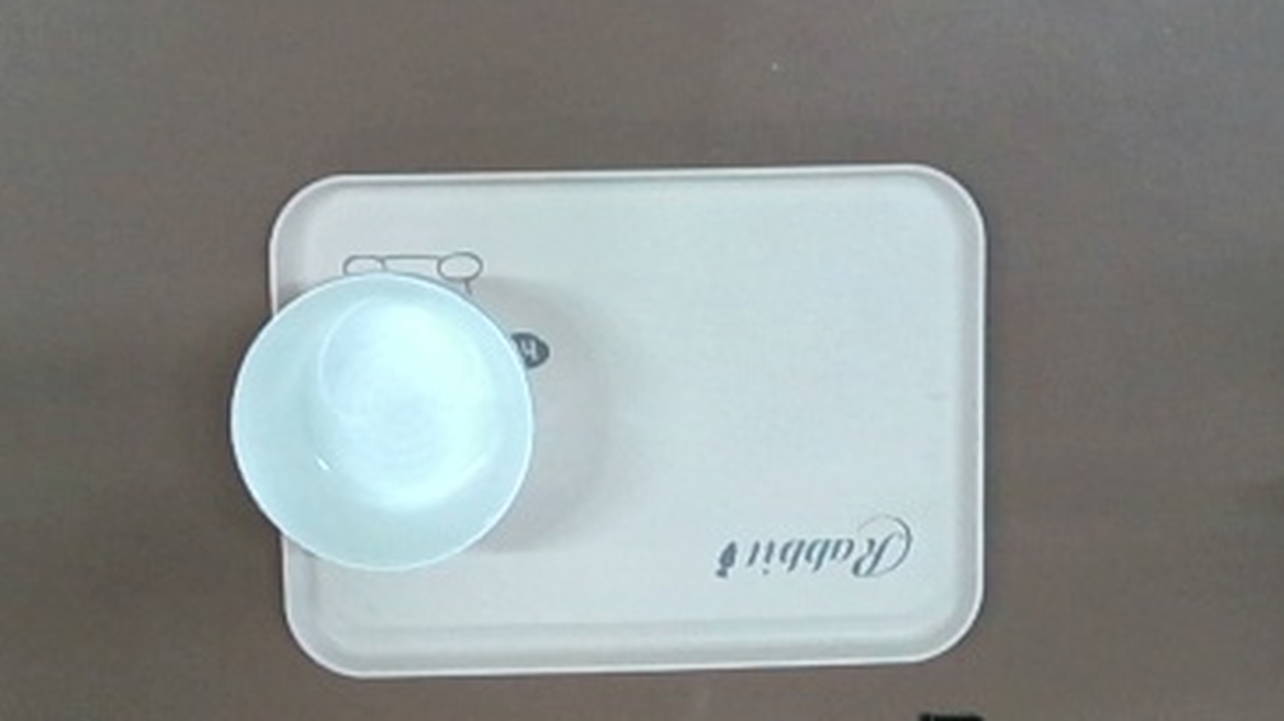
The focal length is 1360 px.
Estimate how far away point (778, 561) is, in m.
0.60
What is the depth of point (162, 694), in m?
0.60
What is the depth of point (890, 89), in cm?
58.3
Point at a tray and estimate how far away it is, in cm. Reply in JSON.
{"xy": [753, 341], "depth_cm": 59.0}
